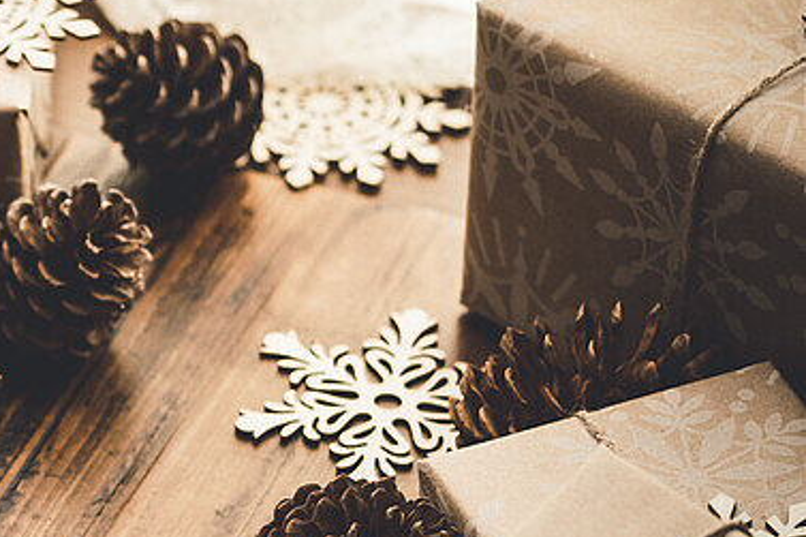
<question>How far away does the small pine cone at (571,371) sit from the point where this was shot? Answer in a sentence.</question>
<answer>I'd estimate 83.1 cm.</answer>
